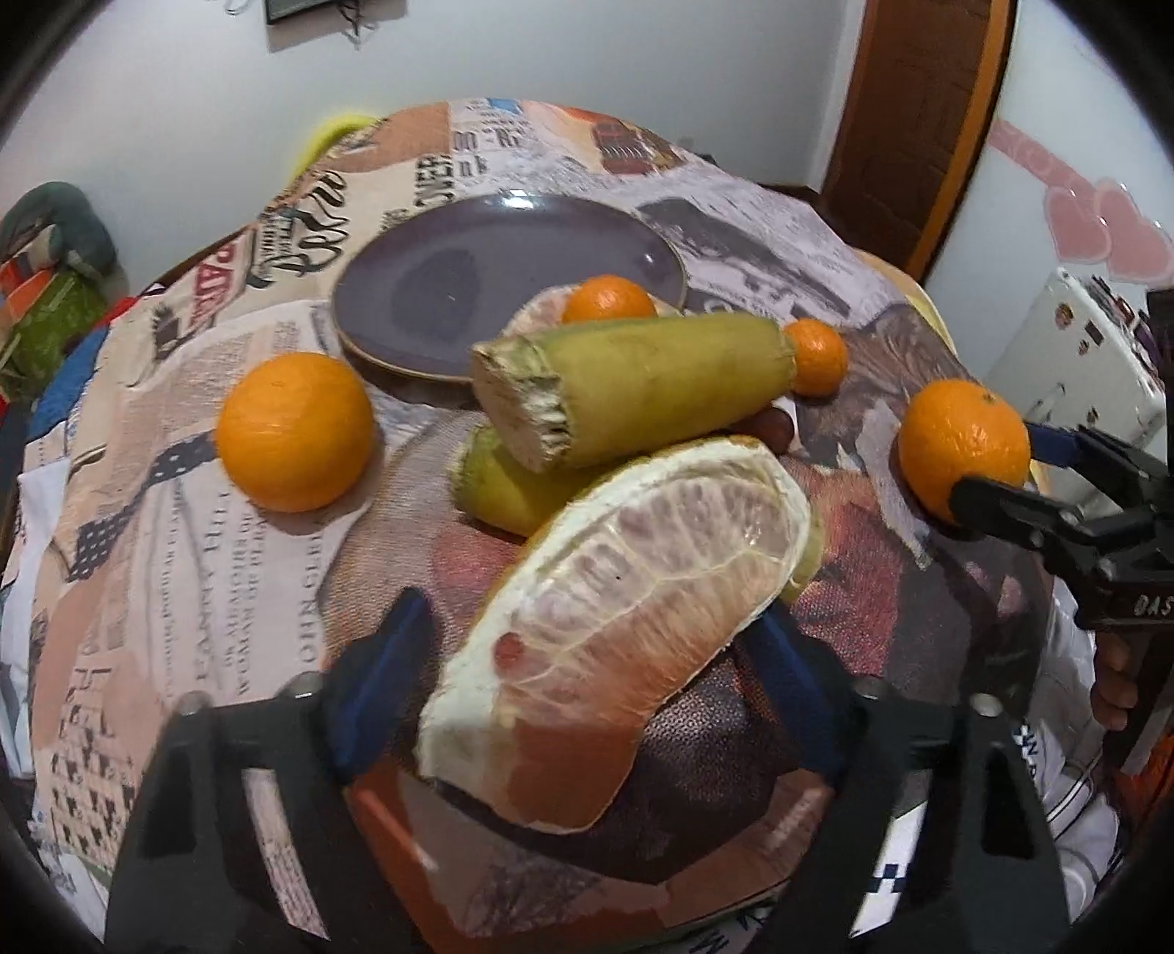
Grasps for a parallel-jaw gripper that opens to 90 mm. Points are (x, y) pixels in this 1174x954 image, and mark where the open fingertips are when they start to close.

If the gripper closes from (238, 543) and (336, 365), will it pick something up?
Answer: Yes

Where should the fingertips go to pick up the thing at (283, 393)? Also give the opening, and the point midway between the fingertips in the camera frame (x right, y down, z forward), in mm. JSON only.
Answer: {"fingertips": [[221, 511], [390, 384]], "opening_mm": 85, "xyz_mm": [-108, -11, 145]}

